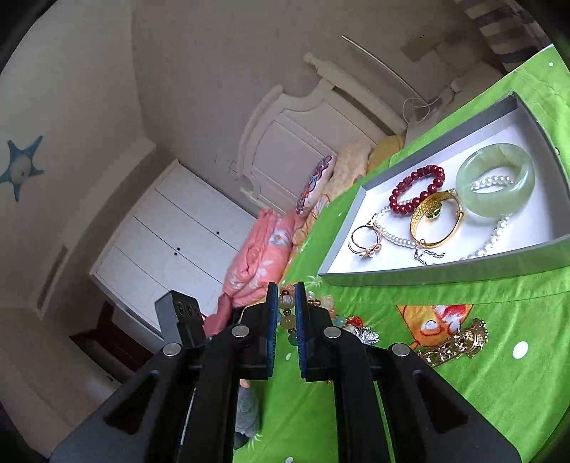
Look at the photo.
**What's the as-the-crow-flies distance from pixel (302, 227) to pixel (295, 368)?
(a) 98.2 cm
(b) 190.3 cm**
a

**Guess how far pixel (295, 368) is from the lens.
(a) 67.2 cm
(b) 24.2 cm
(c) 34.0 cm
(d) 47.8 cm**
b

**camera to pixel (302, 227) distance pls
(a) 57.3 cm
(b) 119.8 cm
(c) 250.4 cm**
b

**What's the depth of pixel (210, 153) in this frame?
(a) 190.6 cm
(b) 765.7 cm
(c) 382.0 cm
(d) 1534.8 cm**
a

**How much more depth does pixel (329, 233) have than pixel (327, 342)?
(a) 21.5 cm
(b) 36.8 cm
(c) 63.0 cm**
b

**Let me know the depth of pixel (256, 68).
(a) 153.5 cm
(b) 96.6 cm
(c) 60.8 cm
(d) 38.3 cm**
b

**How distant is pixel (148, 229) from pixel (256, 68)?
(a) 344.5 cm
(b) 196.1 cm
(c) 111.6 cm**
b

